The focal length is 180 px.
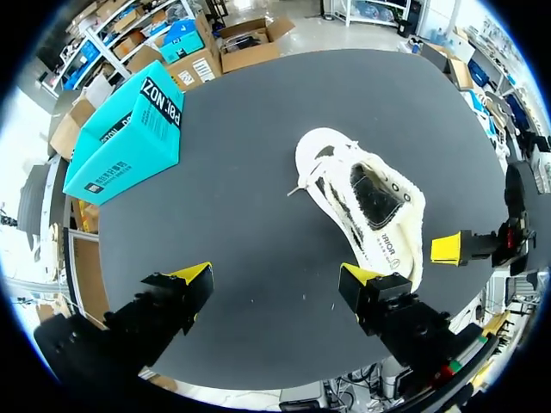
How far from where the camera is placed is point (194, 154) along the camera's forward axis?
31.6 cm

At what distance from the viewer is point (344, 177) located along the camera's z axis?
178 millimetres

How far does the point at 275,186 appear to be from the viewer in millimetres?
273

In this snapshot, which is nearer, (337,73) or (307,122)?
(307,122)

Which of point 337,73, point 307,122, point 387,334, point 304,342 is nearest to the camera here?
point 387,334

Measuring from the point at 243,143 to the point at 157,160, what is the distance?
17.0 cm

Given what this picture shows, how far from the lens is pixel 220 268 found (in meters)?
0.25

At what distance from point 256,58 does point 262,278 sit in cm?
146.9

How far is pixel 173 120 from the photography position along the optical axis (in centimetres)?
31.0

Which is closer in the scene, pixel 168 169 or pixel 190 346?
pixel 190 346

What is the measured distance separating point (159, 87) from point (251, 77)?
21.2cm

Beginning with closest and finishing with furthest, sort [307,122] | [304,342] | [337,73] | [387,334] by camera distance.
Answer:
[387,334]
[304,342]
[307,122]
[337,73]

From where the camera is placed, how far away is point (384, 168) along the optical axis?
16.9 centimetres

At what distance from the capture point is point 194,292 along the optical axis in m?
0.08

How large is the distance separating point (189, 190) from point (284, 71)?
1.097 feet

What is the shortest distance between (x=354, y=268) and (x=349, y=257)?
0.16 meters

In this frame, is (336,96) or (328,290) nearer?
(328,290)

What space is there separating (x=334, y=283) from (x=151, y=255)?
323 millimetres

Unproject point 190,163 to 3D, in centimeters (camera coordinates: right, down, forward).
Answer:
(-16.4, -7.4, 31.2)

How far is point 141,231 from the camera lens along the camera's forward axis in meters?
0.29

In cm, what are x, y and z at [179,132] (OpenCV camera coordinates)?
(-21.1, -14.9, 33.2)

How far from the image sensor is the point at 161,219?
29.2 centimetres

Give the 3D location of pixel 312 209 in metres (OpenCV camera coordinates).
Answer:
(0.049, 0.010, 0.256)
